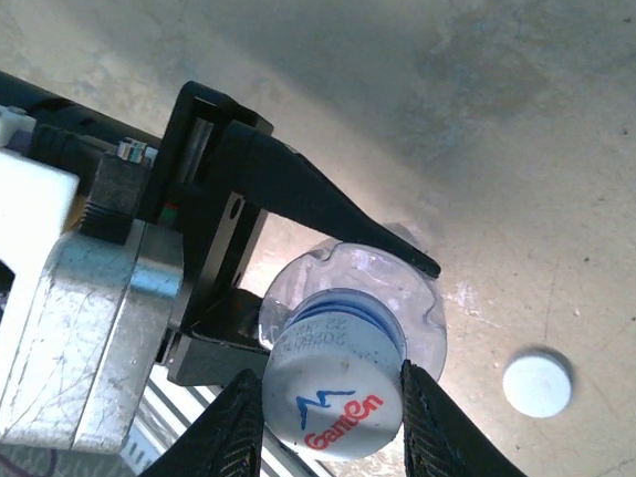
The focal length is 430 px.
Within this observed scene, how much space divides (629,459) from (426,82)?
27.0cm

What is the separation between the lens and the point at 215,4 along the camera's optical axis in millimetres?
363

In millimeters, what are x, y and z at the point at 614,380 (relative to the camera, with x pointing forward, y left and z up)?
(258, -181, -86)

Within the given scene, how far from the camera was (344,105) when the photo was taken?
32.1 centimetres

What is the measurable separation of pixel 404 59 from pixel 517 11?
2.97 inches

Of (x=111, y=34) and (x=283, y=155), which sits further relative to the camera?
(x=111, y=34)

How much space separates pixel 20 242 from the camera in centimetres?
7.9

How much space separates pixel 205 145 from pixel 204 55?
26.7 cm

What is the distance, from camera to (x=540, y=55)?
0.269 meters

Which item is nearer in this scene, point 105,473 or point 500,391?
point 500,391

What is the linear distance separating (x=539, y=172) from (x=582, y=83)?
0.058 m

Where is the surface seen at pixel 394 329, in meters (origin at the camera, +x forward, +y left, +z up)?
(0.111, -0.020, -0.023)

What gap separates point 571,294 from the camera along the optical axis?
26.6 cm

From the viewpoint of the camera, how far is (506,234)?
280mm

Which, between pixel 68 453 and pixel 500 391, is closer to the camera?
pixel 500 391

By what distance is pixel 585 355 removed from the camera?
0.866 ft

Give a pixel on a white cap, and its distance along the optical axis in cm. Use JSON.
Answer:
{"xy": [335, 404], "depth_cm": 9.3}

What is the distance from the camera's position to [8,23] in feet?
1.530
